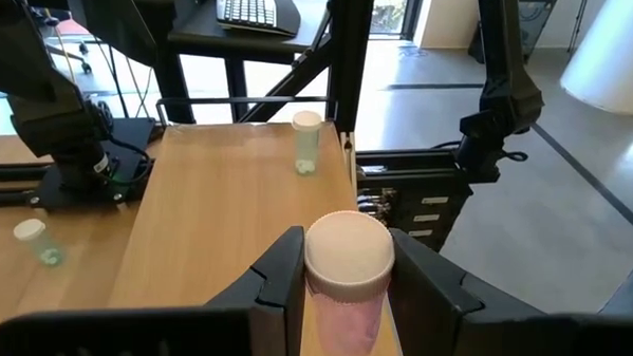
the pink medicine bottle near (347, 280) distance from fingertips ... 2cm
